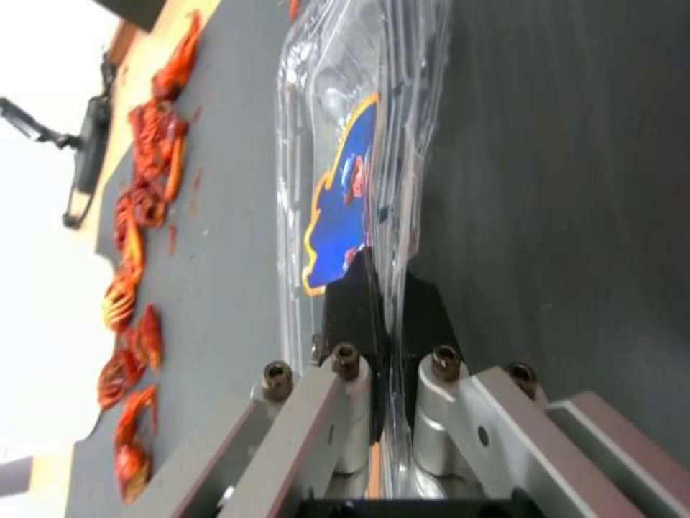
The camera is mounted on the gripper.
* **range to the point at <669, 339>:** 0.102 metres.
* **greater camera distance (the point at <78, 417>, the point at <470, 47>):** The point at <78, 417>.
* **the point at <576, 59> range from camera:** 0.129 metres.
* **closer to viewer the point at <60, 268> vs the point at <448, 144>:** The point at <448, 144>.
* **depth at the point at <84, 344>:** 0.407 metres.
